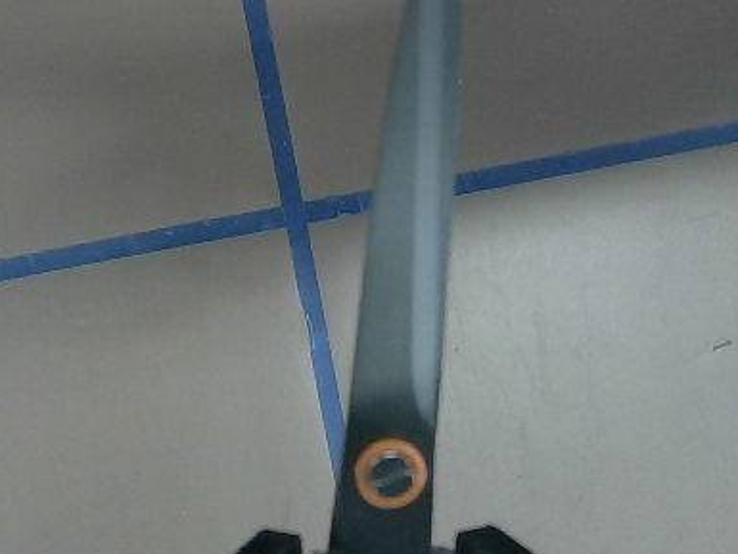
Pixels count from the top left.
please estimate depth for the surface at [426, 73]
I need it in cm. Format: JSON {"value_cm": 13.5}
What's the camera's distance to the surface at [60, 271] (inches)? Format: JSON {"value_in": 15.6}
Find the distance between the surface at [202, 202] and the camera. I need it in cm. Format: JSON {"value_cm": 40.1}
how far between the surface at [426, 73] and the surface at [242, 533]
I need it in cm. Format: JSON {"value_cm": 33.7}
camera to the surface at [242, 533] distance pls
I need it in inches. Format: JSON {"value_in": 16.8}
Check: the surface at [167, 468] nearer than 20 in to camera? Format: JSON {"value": true}
